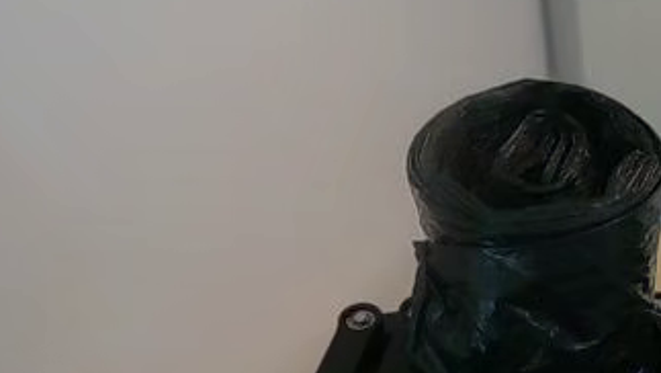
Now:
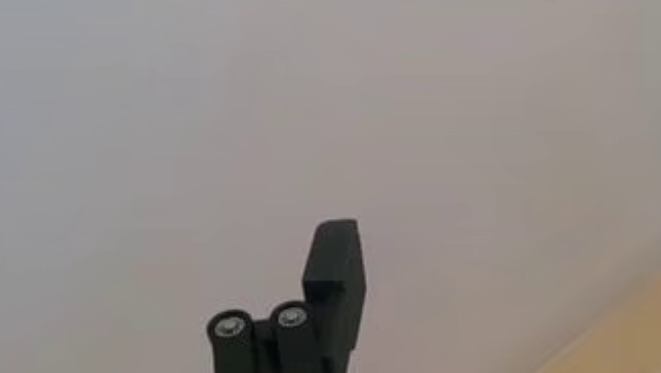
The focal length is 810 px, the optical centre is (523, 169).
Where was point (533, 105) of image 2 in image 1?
[205, 113]
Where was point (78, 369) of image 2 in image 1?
out of view
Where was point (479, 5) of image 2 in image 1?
out of view
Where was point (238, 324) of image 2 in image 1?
on the gripper
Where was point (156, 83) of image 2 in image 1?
out of view
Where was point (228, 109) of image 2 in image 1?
out of view
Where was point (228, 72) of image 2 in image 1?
out of view
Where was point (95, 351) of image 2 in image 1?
out of view
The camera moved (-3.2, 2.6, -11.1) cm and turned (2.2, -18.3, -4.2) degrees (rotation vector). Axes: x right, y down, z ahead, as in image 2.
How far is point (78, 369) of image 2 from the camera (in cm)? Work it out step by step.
In image 1: out of view, so can't triangulate
Depth by eye ≈ 35.8 cm
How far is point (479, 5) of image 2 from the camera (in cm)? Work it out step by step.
In image 1: out of view, so can't triangulate
Depth by eye ≈ 53.0 cm
